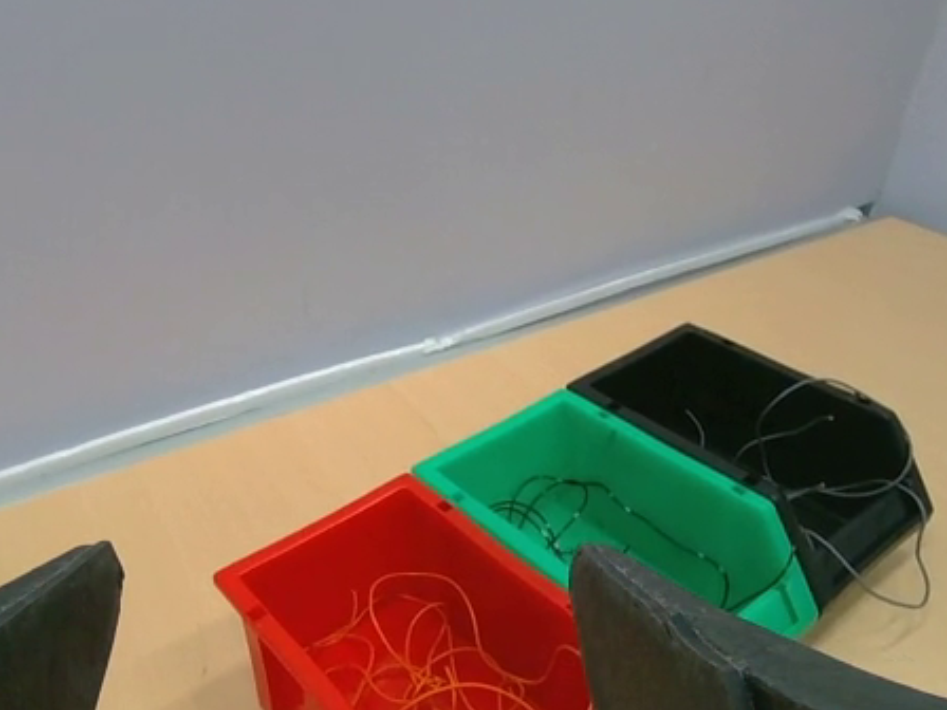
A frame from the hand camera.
- jaw tip to the red plastic bin seen at <292, 588> distance (cm): 27.4
- jaw tip to the green plastic bin seen at <650, 499> distance (cm): 35.1
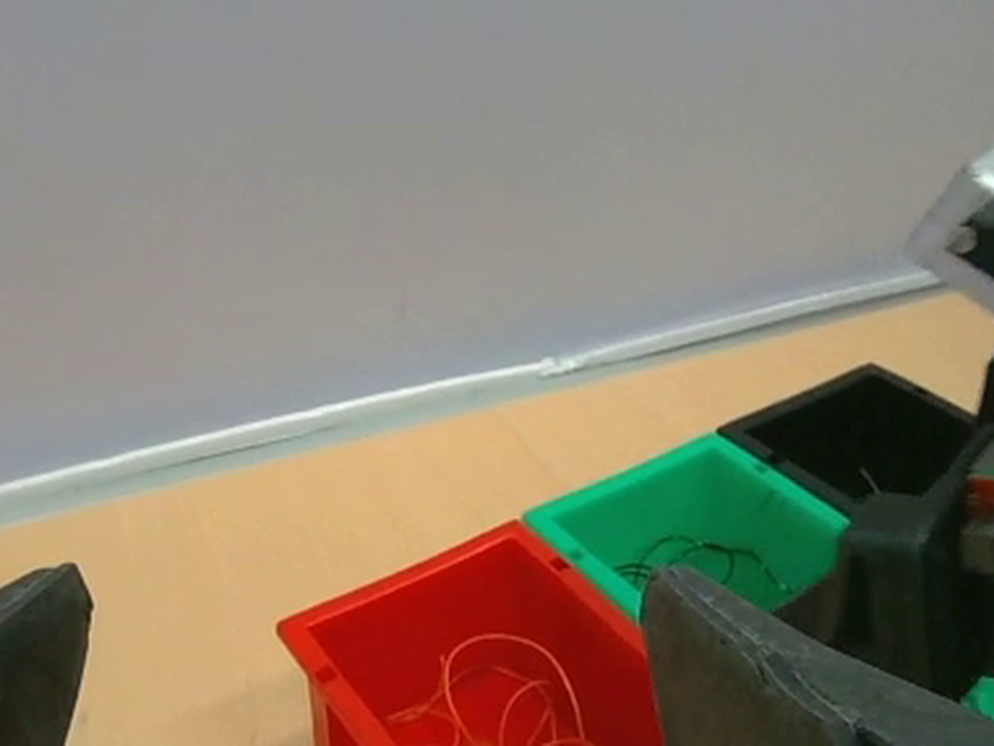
- jaw tip to the red plastic bin seen at <371, 648> distance (cm): 28.4
- jaw tip to the green plastic bin seen at <705, 509> distance (cm): 38.5
